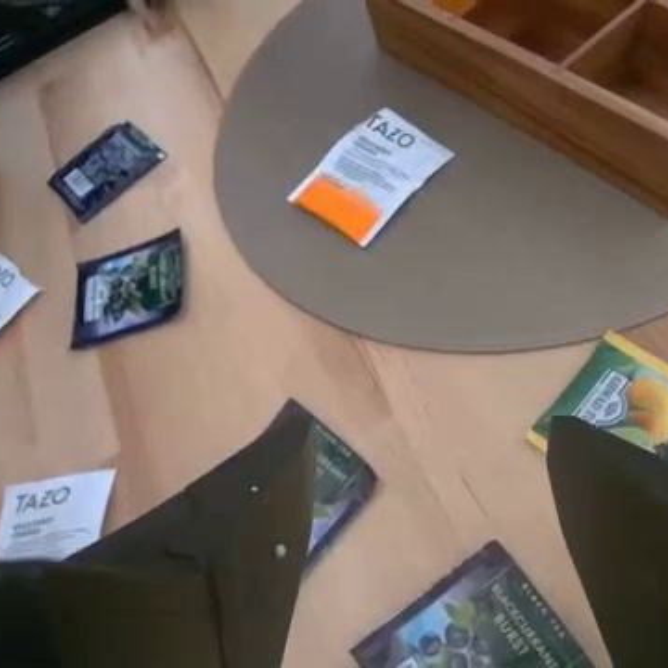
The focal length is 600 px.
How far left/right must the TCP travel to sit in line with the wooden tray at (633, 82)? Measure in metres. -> 0.129 m right.
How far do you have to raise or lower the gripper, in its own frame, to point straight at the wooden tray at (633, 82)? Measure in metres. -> It's 0.072 m up.
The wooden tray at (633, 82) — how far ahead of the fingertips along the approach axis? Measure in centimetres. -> Around 27.0 cm to go.
